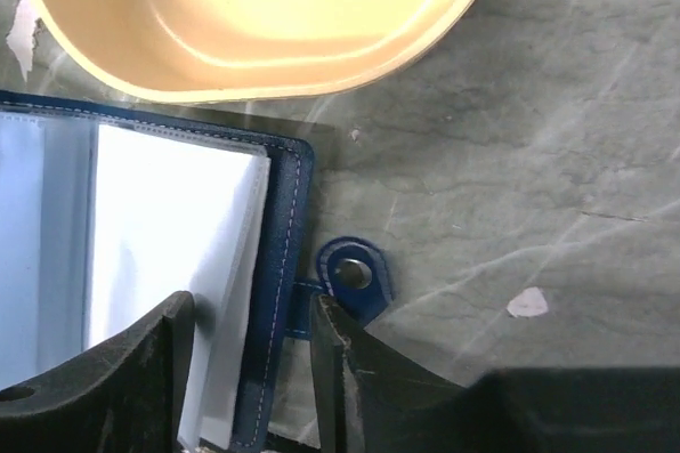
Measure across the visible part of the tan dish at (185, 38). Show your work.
True size ≈ 8.0 cm
Opposite edges: (58, 38), (437, 38)
Size in the image = 437 - 58 = 379 px
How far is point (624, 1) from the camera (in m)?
0.12
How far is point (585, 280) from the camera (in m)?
0.13
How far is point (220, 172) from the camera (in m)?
0.14
